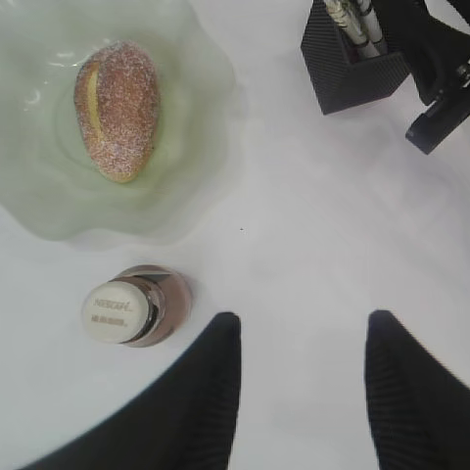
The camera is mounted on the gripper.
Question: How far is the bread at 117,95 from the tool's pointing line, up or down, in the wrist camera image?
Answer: 2.9 centimeters up

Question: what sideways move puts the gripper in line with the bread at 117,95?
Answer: 13.9 centimeters to the left

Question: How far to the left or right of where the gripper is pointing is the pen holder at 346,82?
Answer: 3.6 centimeters to the right

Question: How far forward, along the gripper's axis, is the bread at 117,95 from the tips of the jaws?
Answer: 27.4 centimeters

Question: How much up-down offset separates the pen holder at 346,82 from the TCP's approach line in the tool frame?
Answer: 3.7 centimeters up

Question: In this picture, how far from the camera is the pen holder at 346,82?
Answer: 38.2 centimeters

